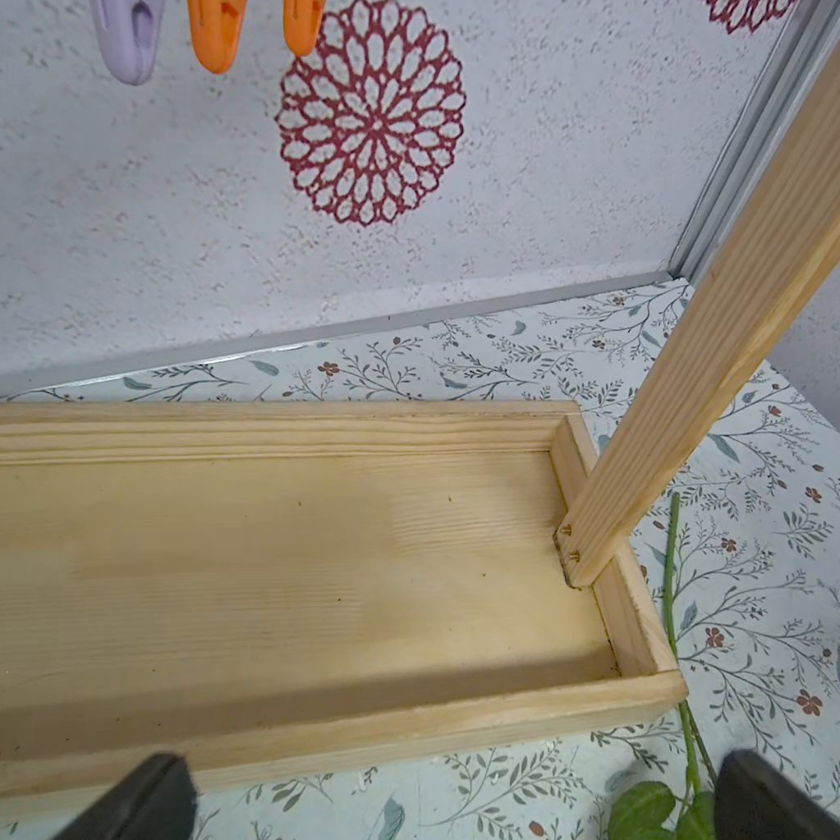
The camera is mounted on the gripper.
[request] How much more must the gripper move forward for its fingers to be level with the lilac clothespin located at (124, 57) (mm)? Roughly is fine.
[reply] 166
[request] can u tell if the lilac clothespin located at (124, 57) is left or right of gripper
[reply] left
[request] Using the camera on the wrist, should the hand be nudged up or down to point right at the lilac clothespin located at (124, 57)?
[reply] up
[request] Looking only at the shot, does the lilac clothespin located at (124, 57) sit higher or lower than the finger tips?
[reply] higher
